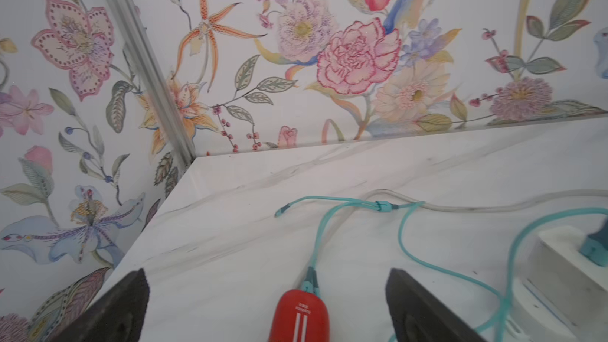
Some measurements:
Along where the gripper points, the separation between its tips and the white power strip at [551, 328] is 5.4 centimeters.
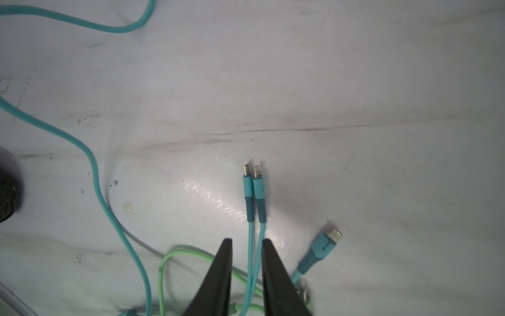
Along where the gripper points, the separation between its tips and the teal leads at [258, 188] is 3.6 centimeters.
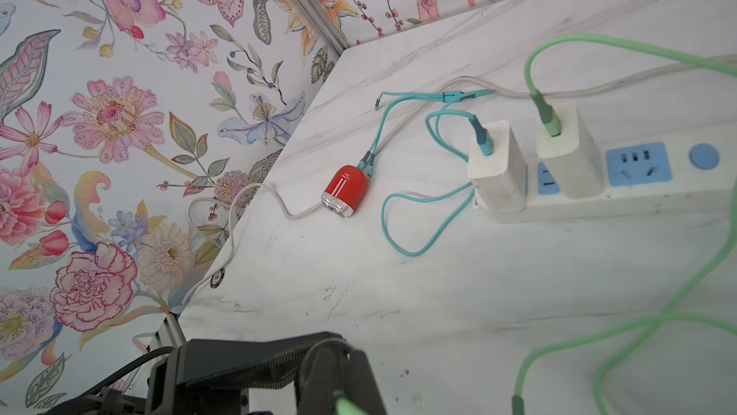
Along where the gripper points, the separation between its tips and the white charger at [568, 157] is 14.5 centimeters.
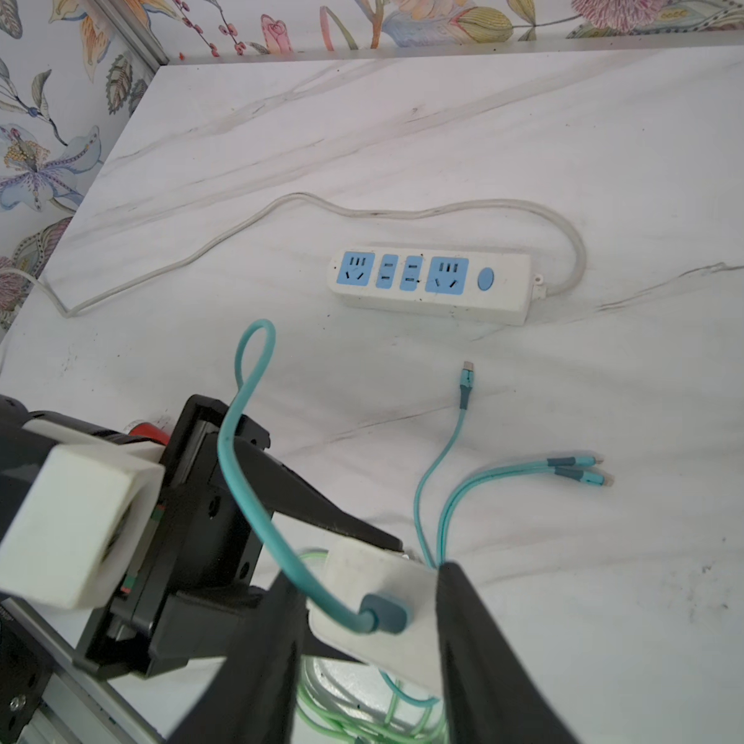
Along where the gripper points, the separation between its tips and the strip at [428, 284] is 29.8 centimeters.
